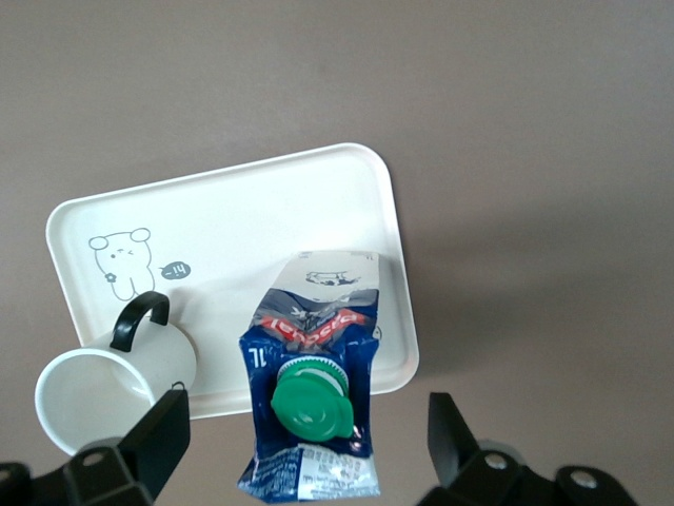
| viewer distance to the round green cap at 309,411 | 17.1 cm |
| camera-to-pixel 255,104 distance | 33.9 cm |
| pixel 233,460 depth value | 40.3 cm |
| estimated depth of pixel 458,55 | 32.0 cm |
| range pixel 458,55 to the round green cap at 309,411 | 28.9 cm |
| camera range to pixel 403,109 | 33.0 cm |
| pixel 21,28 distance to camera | 34.4 cm |
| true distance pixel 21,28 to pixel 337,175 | 29.6 cm |
